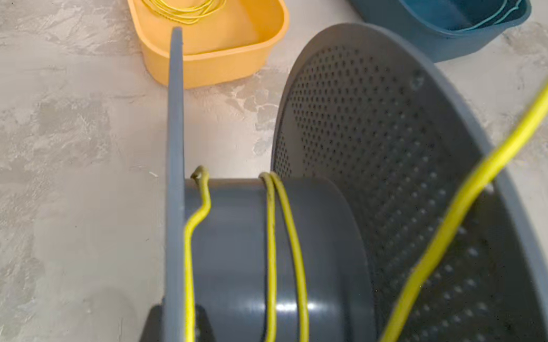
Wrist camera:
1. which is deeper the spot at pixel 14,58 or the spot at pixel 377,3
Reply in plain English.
It's the spot at pixel 377,3.
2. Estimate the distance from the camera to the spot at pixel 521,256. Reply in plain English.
Around 0.080 metres.
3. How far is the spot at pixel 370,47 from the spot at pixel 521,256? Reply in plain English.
Straight line: 0.065 metres.
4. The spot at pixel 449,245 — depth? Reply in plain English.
Approximately 0.095 metres.
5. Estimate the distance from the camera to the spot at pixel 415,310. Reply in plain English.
I'd estimate 0.107 metres.
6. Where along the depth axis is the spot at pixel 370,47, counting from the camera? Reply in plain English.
I'd estimate 0.119 metres.
